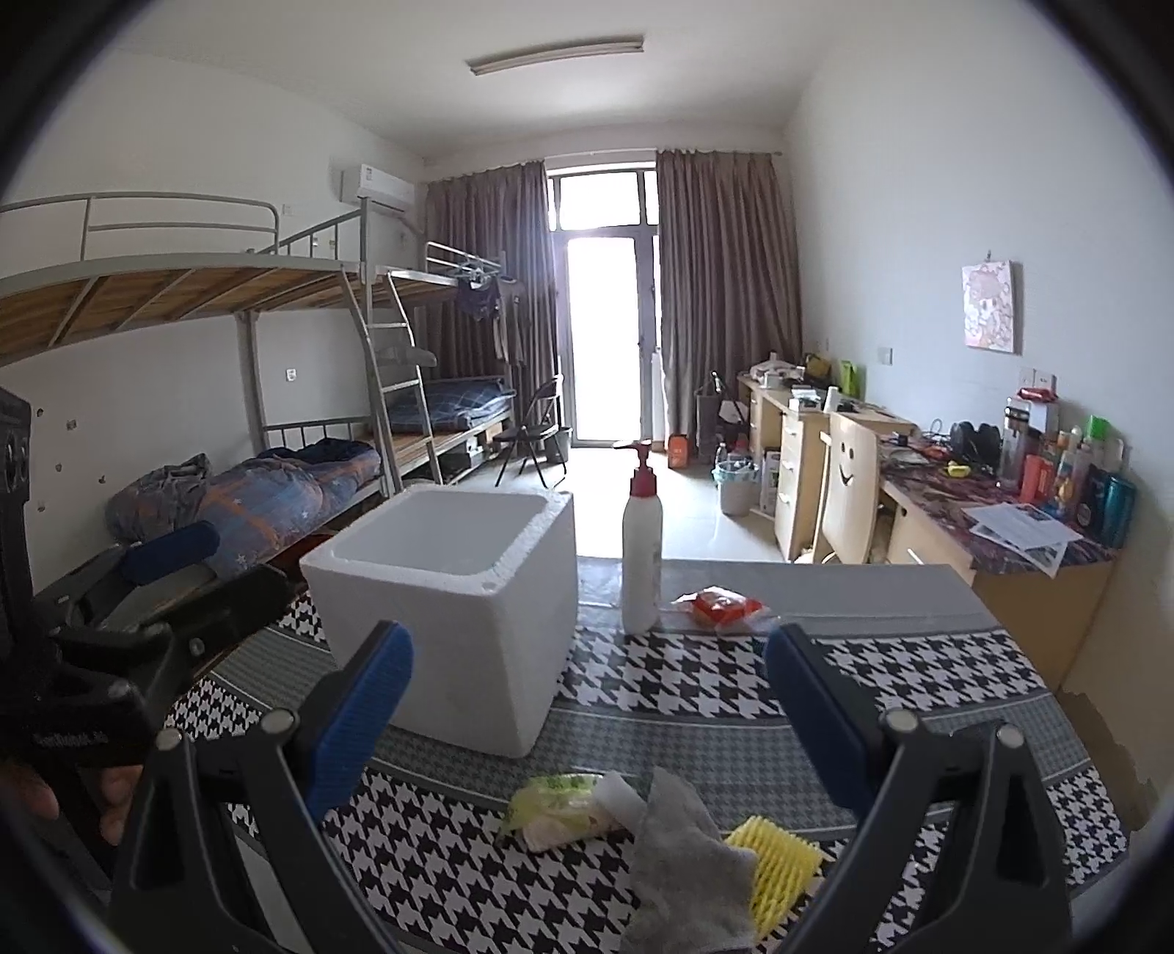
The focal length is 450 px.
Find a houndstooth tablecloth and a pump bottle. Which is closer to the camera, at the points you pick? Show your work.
Houndstooth tablecloth: at (683, 683), depth ≈ 37.9 cm
Pump bottle: at (640, 547), depth ≈ 42.2 cm
Depths: 37.9 < 42.2
Answer: houndstooth tablecloth
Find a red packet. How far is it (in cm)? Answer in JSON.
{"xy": [723, 606], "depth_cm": 45.1}
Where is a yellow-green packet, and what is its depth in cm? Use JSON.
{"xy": [562, 804], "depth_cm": 24.2}
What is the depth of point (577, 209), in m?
3.45
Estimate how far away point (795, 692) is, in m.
0.09
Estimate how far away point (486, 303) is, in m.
2.83
